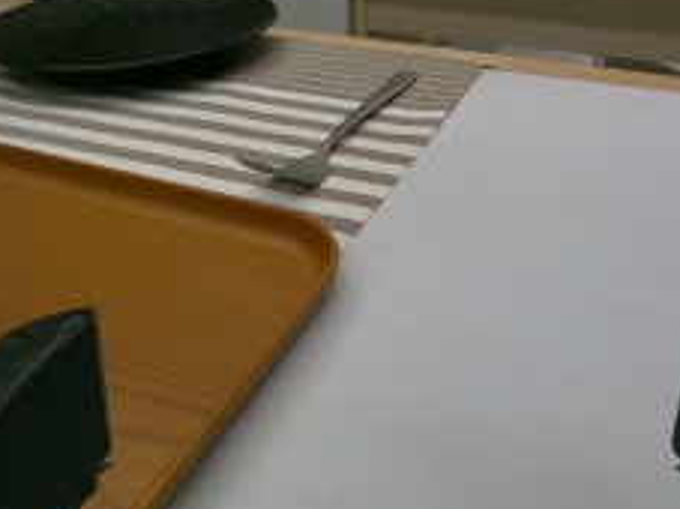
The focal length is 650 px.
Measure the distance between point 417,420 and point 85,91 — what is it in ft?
1.055

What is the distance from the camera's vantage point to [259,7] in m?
0.485

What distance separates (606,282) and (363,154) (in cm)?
13.9

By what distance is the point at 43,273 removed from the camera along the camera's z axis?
0.799 ft

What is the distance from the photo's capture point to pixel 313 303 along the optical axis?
8.59 inches

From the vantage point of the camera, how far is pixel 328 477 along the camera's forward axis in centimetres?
17.2

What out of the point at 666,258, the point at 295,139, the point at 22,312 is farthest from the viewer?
the point at 295,139

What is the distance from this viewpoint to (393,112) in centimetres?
37.5

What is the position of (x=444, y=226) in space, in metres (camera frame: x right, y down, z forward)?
(0.044, -0.012, 0.276)

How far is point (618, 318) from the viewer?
226 mm

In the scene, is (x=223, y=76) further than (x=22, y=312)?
Yes

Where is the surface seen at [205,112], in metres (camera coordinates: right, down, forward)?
(-0.077, -0.081, 0.376)

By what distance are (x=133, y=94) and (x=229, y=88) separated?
5.8cm

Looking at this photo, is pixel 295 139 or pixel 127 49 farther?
pixel 127 49

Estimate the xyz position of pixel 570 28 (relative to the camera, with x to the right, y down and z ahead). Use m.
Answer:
(0.481, -0.471, 1.387)

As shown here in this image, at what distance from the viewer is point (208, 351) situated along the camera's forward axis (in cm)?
20.8

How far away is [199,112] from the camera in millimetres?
376

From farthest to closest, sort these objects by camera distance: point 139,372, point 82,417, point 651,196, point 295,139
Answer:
point 295,139 > point 651,196 > point 139,372 > point 82,417

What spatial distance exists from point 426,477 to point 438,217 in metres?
0.135

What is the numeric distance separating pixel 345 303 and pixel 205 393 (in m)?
0.063

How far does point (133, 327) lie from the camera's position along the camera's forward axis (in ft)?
0.717

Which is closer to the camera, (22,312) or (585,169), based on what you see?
(22,312)

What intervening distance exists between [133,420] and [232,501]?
0.040m
